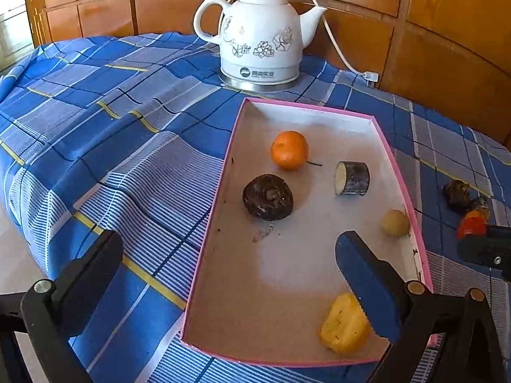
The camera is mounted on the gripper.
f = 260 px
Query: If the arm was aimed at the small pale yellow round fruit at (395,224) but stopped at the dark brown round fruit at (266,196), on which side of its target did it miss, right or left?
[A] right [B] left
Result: B
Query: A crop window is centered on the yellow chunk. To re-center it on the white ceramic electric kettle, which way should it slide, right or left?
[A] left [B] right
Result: A
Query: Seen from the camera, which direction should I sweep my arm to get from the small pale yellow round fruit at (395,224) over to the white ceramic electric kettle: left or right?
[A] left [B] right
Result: A
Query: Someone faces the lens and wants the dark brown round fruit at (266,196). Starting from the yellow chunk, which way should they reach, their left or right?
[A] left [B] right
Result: B
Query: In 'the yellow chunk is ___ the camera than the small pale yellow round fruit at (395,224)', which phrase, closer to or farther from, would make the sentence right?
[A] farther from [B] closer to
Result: B
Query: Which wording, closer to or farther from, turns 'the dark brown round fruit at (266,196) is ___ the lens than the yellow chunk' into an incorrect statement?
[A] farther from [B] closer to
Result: B
